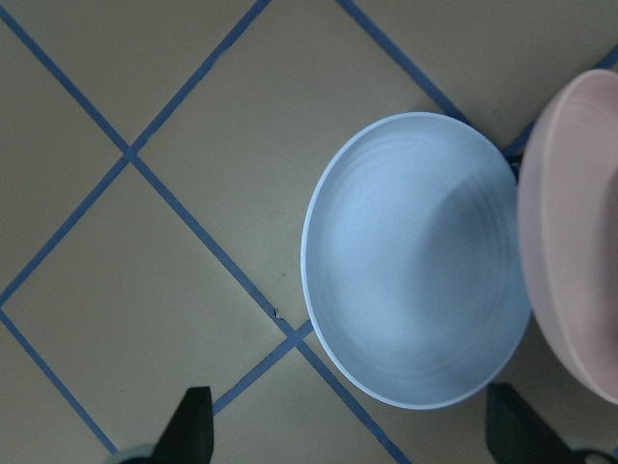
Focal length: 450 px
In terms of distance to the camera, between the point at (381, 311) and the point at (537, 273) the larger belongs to the point at (381, 311).
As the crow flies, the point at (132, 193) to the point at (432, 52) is 301mm.
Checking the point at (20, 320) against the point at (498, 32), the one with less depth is the point at (498, 32).
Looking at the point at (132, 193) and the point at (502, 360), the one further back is the point at (132, 193).
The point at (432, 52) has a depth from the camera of 365mm.
